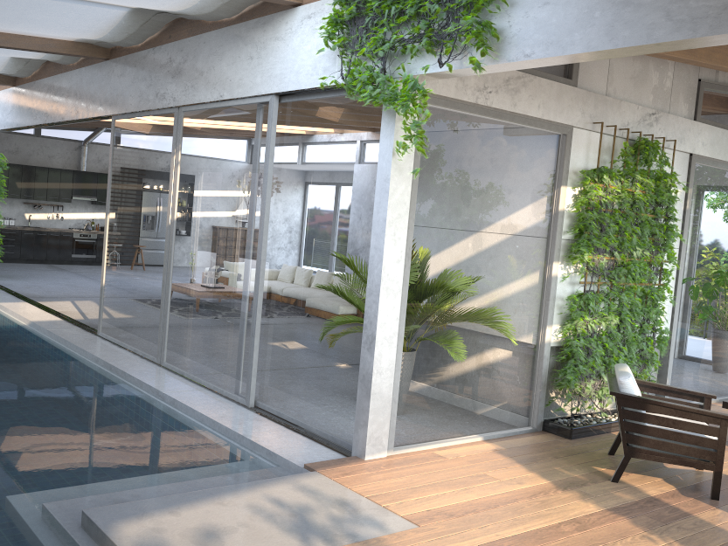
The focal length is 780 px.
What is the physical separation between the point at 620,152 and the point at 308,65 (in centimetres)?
285

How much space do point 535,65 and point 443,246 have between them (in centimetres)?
169

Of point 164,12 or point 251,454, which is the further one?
point 164,12

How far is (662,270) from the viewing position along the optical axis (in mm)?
7588

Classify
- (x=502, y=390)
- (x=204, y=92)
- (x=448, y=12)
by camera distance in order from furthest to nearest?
(x=204, y=92) > (x=502, y=390) > (x=448, y=12)

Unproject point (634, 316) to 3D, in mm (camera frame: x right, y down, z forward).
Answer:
(2520, 406, 7313)

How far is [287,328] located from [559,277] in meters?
2.41

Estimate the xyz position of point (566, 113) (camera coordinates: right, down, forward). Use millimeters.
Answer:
(1703, -1346, 6564)

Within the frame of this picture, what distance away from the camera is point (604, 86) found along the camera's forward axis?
6.91 m

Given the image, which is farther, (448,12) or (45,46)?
(45,46)

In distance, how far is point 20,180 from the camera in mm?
17814

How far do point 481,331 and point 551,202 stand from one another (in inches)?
52.0

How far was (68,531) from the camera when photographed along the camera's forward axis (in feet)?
13.5

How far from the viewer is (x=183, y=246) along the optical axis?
783 centimetres

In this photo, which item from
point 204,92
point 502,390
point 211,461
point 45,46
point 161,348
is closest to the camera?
point 211,461

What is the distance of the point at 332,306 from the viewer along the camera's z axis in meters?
6.04

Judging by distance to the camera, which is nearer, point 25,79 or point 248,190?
point 248,190

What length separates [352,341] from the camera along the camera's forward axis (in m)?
5.83

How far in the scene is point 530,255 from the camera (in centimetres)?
656

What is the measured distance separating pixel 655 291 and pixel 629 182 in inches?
44.8

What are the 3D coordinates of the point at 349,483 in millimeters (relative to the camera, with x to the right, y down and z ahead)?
(-97, 1363, 5033)

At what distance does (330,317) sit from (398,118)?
64.8 inches

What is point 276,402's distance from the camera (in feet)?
21.7
